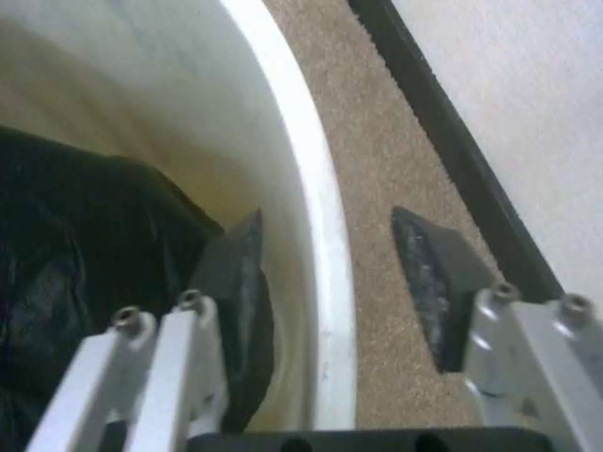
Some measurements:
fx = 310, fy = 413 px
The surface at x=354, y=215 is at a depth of 40 cm.
